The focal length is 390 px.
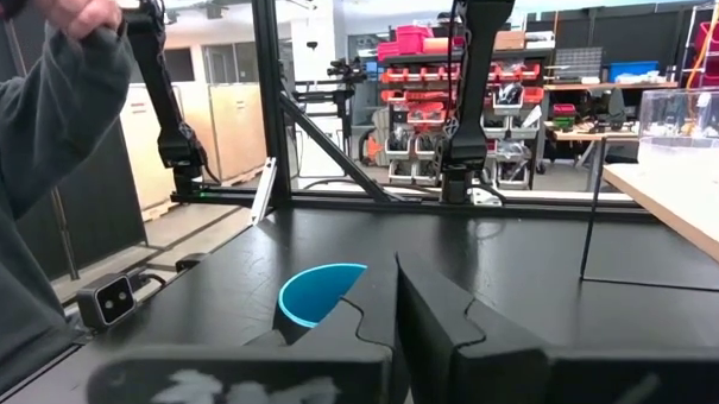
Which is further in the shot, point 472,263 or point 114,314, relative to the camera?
point 472,263

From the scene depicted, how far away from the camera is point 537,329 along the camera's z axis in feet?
1.300

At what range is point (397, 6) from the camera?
372.6 centimetres

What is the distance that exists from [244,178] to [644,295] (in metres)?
3.489

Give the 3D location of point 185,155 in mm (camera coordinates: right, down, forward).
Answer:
(-394, -106, 864)

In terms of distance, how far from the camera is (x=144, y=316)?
1.471 ft

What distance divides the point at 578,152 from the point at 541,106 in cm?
151.6

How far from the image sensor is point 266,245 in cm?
63.4

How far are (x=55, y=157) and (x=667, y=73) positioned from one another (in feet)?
14.984

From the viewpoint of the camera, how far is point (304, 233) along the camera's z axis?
0.677 meters

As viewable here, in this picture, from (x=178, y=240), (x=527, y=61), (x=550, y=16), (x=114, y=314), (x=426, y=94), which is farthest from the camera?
(x=550, y=16)

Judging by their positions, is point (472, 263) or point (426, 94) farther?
point (426, 94)

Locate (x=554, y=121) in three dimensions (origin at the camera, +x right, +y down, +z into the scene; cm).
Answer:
(130.9, -53.9, 258.2)

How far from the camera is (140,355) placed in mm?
38

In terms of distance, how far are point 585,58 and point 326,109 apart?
7.900 feet

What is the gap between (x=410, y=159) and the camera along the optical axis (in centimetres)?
252.2

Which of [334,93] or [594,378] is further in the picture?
[334,93]

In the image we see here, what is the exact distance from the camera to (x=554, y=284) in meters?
0.477

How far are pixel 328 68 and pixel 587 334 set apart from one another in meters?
3.675

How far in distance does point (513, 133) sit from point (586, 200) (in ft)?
5.365

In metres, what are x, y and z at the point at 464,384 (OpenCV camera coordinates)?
(0.015, 0.026, 0.054)

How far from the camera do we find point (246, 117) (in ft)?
11.706

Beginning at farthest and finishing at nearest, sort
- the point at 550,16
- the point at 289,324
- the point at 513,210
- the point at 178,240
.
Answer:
1. the point at 550,16
2. the point at 178,240
3. the point at 513,210
4. the point at 289,324
